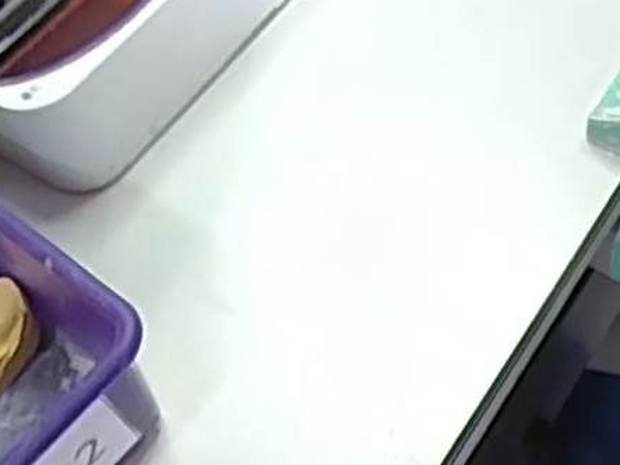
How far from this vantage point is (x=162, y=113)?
401 millimetres

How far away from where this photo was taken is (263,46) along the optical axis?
435mm

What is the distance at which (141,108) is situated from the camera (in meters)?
0.391

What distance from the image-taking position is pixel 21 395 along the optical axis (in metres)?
0.352

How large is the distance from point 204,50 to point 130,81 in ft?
0.139

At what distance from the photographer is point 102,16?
1.322ft

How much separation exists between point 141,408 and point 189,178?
11.1 cm

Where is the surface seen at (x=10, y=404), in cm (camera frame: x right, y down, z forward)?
(-10.1, 5.9, 35.0)

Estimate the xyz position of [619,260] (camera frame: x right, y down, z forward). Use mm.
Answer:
(135, 12, 397)

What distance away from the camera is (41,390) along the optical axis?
0.351 metres

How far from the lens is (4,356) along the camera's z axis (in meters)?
0.341

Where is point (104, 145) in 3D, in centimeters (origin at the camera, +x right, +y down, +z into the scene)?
(-7.8, -3.4, 38.5)

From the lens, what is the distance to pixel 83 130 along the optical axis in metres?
0.373

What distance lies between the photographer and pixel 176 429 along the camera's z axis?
1.107 feet
